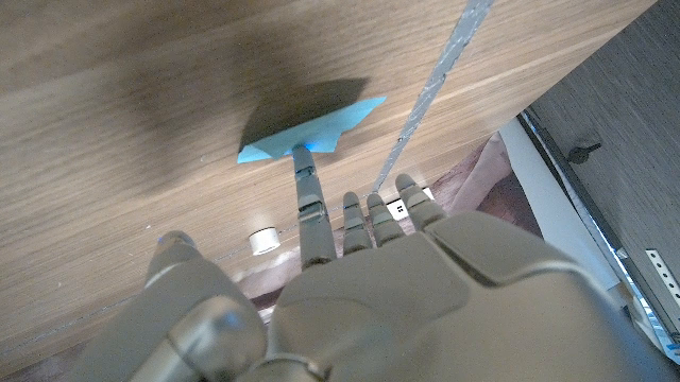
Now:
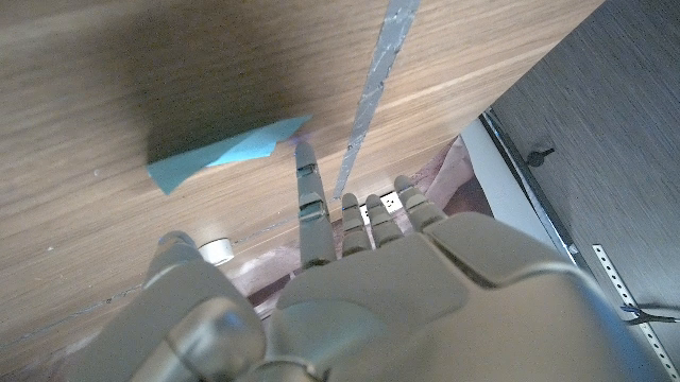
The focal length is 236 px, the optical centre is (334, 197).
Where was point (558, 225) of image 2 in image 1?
[604, 227]
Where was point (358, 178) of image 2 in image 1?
[398, 172]
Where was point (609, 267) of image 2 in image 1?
[666, 275]
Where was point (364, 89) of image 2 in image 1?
[428, 82]
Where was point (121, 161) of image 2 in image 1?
[223, 149]
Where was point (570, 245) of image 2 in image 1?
[618, 249]
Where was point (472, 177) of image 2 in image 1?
[510, 174]
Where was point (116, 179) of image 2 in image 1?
[213, 165]
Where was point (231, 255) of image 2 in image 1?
[278, 243]
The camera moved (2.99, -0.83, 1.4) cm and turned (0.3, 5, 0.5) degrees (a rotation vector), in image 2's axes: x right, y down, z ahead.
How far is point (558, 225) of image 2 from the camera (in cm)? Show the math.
Match in image 1: (604, 227)
Lens distortion: small
Corrected for the turn = (604, 227) rotated by (-0.3, -5, -0.5) degrees = (561, 224)
Disparity in x = 561 - 558 = 3 px, too small to triangulate
Estimated depth: about 137.6 cm
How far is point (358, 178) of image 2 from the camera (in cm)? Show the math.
Match in image 1: (398, 172)
Lens distortion: small
Corrected for the turn = (398, 172) rotated by (-0.3, -5, -0.5) degrees = (376, 173)
Disparity in x = 376 - 358 = 18 px
Pixels from centre = 376 - 334 = 42 px
Depth = (focal length * move right - pixels from centre * move ahead) / disparity = (236 * 2.99 - 42 * 1.4) / 18 = (705.64 - 58.8) / 18 = 646.84 / 18 = 35.9 cm
